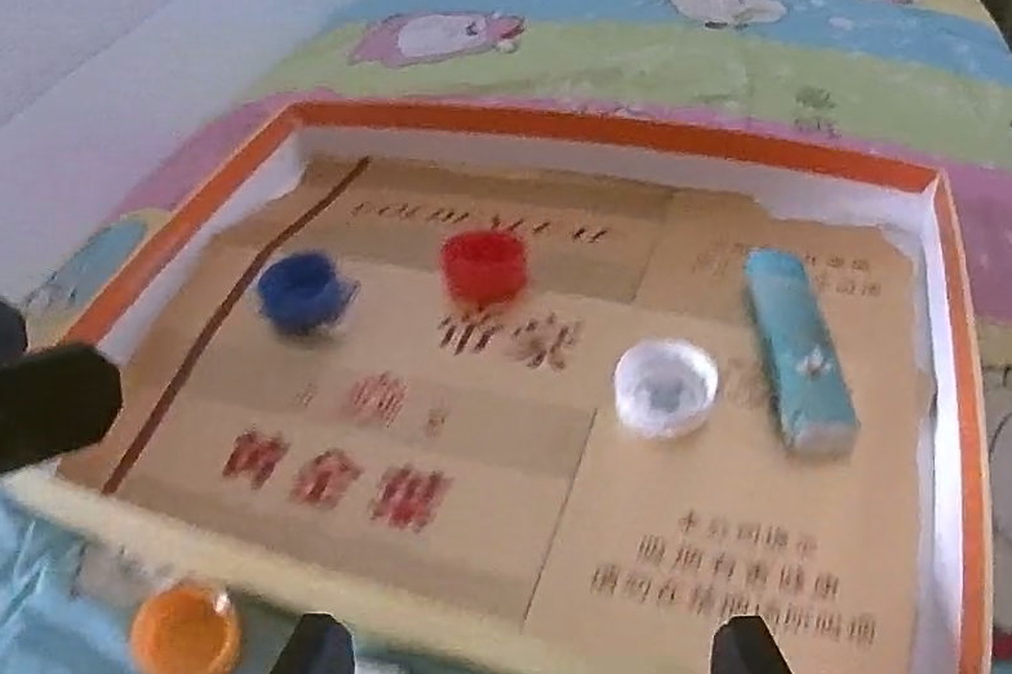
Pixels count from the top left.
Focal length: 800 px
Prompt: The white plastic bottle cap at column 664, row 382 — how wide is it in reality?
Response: ~31 millimetres.

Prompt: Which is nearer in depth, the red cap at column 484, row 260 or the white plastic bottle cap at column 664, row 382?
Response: The white plastic bottle cap.

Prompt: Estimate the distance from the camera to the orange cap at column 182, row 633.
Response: ~197 millimetres.

